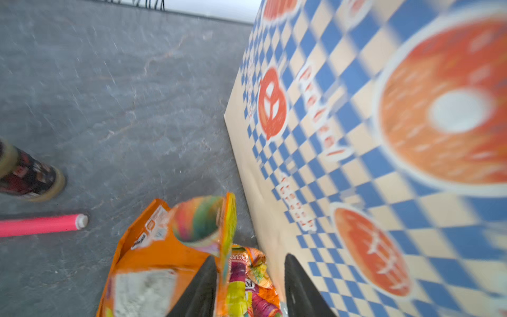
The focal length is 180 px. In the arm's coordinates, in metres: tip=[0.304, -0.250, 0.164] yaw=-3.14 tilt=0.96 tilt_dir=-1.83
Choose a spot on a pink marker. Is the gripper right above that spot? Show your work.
Pink marker: pixel (45, 225)
Going straight down, the gripper lands at: (207, 257)
Offset right in the picture ≈ -0.168 m
Offset up in the picture ≈ 0.030 m
Picture right, in the arm's axes = (cos(yaw), sin(yaw)) = (cos(-3.14), sin(-3.14)) = (-1.000, -0.002)
Picture up, in the arm's axes = (-sin(yaw), cos(yaw)) = (0.002, -1.000)
Move = offset right · picture right + offset up · picture up = -0.168 · (-1.000, -0.002) + 0.030 · (0.002, -1.000) = (0.168, -0.030) m
Goal = tip + move = (0.304, -0.250) + (0.168, -0.030) = (0.472, -0.280) m
Length of the move = √(0.168² + (-0.030)²) = 0.171 m
Lined up (within 0.02 m)? 0.171 ≥ 0.02, so no
